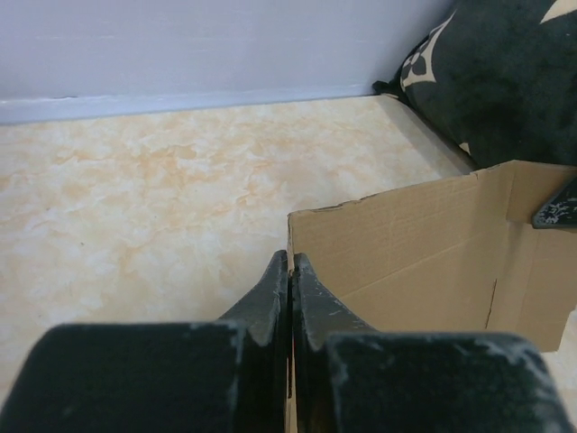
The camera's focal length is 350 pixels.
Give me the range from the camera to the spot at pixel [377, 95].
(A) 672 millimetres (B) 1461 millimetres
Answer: A
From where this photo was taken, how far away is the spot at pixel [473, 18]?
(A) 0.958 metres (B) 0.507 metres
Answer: B
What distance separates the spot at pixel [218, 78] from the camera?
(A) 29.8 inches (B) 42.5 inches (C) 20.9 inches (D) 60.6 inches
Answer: C
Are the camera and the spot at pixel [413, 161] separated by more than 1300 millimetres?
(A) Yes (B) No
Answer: B
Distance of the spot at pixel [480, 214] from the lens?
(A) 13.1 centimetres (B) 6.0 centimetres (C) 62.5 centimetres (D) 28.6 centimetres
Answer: D
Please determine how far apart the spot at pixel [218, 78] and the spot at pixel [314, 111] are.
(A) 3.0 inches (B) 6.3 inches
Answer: B
